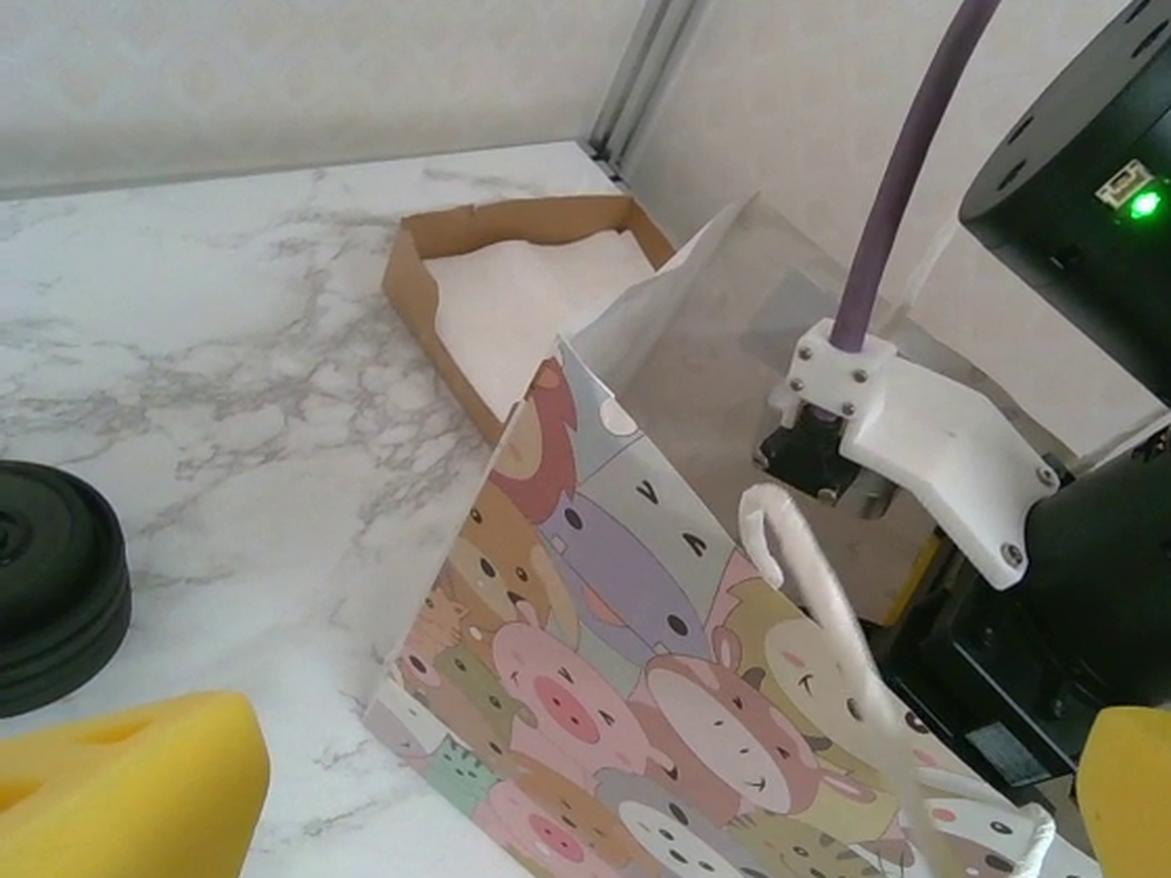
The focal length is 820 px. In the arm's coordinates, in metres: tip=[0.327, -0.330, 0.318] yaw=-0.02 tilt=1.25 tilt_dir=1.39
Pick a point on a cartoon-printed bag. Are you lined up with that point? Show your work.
Cartoon-printed bag: at (628, 701)
Going straight down, the gripper lands: below the picture
Offset right in the picture ≈ 0.044 m
Offset up in the picture ≈ 0.066 m
Picture right, in the arm's axes = (cos(yaw), sin(yaw)) = (cos(-0.02), sin(-0.02)) = (1.000, -0.020)
Picture up, in the arm's axes = (-sin(yaw), cos(yaw)) = (0.020, 1.000)
Move = offset right · picture right + offset up · picture up = 0.044 · (1.000, -0.020) + 0.066 · (0.020, 1.000) = (0.045, 0.065) m
New position = tip + move = (0.327, -0.330) + (0.045, 0.065) = (0.372, -0.265) m
Distance to move = √(0.045² + 0.065²) = 0.079 m
Lined up (within 0.02 m)? 0.079 ≥ 0.02, so no
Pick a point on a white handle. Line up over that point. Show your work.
White handle: at (837, 617)
Going straight down, the gripper lands: below the picture
Offset right in the picture ≈ 0.055 m
Offset up in the picture ≈ 0.052 m
Picture right, in the arm's axes = (cos(yaw), sin(yaw)) = (cos(-0.02), sin(-0.02)) = (1.000, -0.020)
Picture up, in the arm's axes = (-sin(yaw), cos(yaw)) = (0.020, 1.000)
Move = offset right · picture right + offset up · picture up = 0.055 · (1.000, -0.020) + 0.052 · (0.020, 1.000) = (0.056, 0.051) m
New position = tip + move = (0.327, -0.330) + (0.056, 0.051) = (0.383, -0.279) m
Distance to move = √(0.056² + 0.051²) = 0.076 m
Lined up to begin with (within 0.02 m)? 0.076 ≥ 0.02, so no
